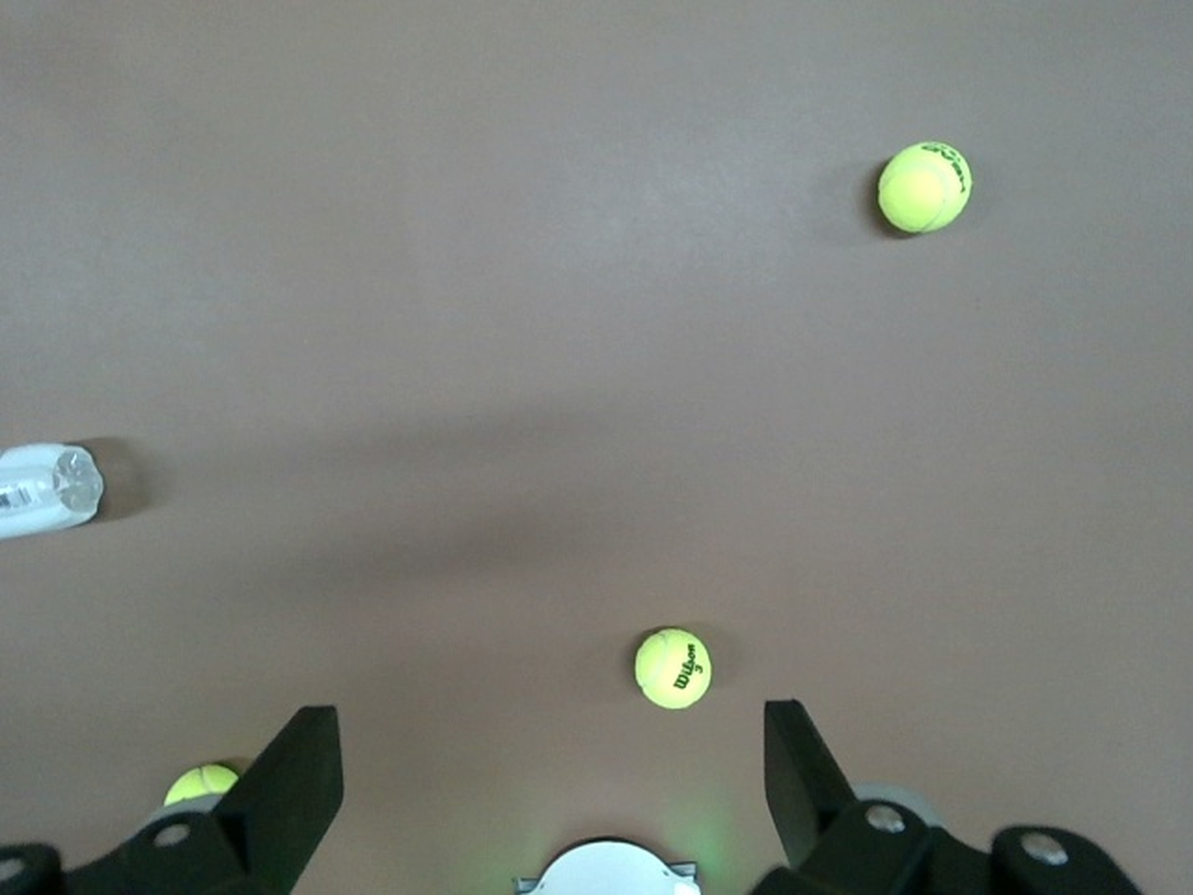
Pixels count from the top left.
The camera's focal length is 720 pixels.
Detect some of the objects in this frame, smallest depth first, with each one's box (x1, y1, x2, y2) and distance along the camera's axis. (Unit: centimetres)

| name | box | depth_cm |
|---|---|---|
| yellow tennis ball | [878, 142, 973, 233] | 54.1 |
| clear plastic bottle | [0, 444, 104, 539] | 57.2 |
| yellow tennis ball | [636, 628, 712, 709] | 62.5 |
| yellow tennis ball | [164, 764, 239, 806] | 67.6 |

